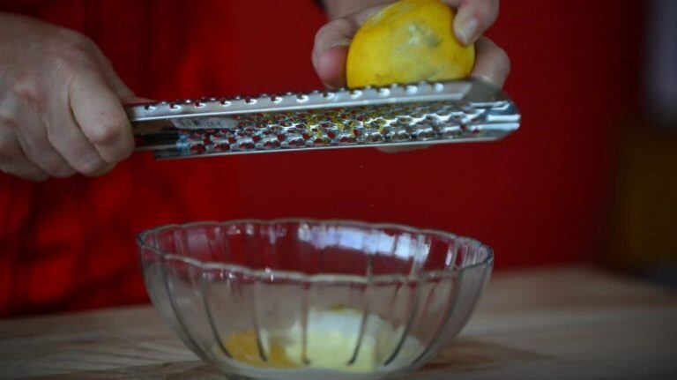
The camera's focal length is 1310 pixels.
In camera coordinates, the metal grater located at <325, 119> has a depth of 73 centimeters.
